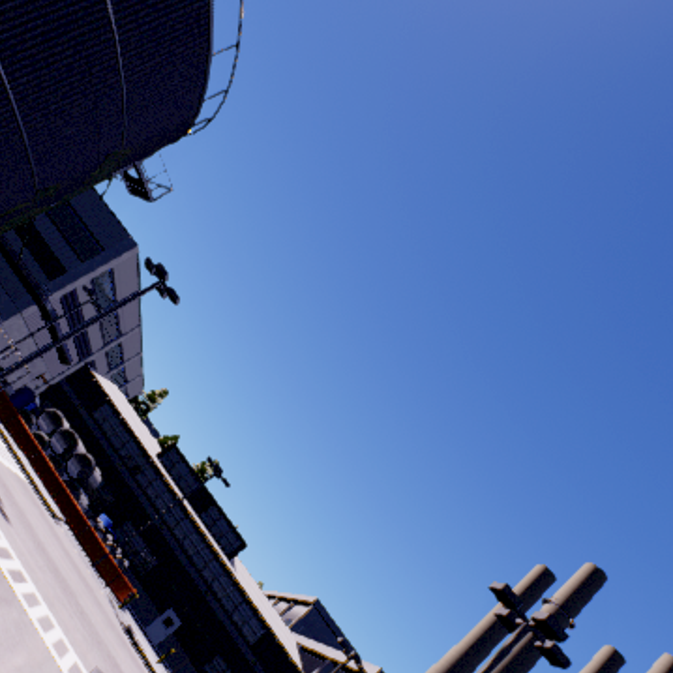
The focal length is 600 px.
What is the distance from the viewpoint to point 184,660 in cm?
4485

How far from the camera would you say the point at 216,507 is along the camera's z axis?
50.9m

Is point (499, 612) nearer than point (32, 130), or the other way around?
point (32, 130)

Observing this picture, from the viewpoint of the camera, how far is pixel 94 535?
36.6 m

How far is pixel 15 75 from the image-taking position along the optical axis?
523 inches

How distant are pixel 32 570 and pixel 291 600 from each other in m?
65.6

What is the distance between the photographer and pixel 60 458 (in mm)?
39164

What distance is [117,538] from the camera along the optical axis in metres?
44.8

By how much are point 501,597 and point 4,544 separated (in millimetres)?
13667

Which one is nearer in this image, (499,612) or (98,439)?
(499,612)

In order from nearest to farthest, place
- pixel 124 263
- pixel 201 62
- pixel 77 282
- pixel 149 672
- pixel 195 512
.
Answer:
1. pixel 201 62
2. pixel 149 672
3. pixel 77 282
4. pixel 124 263
5. pixel 195 512

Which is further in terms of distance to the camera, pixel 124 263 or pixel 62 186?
pixel 124 263

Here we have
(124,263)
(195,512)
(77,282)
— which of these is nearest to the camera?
(77,282)

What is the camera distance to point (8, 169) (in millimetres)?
15177

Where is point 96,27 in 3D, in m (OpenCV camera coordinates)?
(-6.04, -7.73, 14.10)

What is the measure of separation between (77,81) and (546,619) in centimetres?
1820

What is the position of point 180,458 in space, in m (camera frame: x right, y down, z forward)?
(-14.05, 10.80, 51.47)

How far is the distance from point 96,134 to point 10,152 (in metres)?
2.74

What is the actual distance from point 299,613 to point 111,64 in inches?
2665

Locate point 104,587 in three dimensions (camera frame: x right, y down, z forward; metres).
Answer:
(-14.19, 15.21, 34.43)

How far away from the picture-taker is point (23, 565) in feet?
52.3

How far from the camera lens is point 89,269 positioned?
138 feet

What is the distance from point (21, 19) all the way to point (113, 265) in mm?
32652
